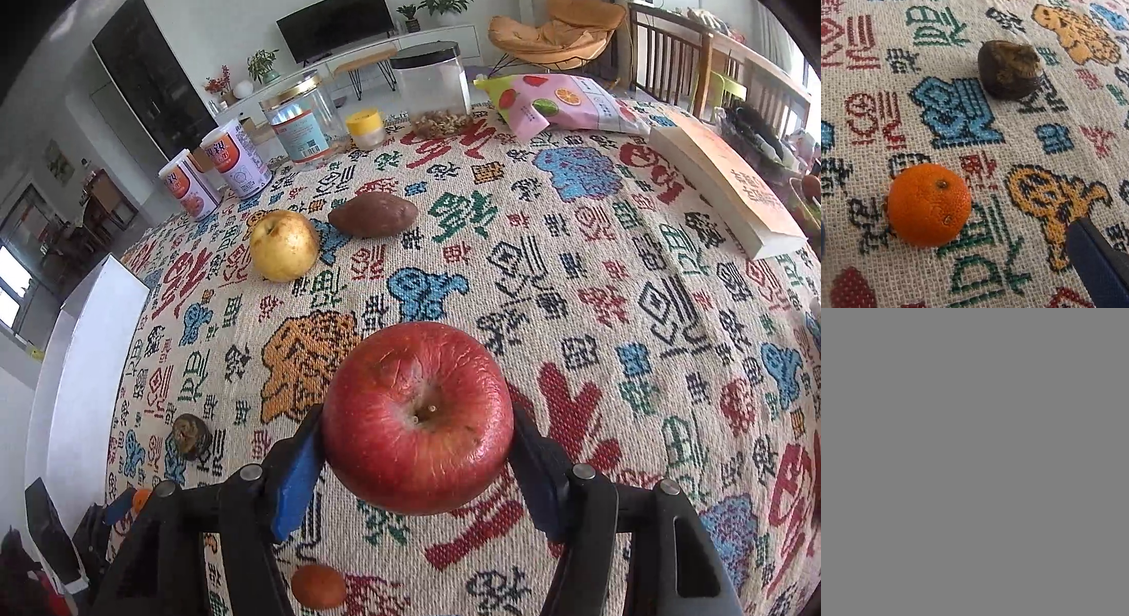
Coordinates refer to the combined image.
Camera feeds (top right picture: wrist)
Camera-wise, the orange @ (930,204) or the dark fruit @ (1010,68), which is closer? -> The orange is nearer the lens.
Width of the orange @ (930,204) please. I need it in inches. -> I'd say 1.2 in.
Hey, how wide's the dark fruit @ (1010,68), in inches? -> I'd put it at 1.5 in.
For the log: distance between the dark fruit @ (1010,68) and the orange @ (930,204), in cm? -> Somewhere around 9.5 cm.
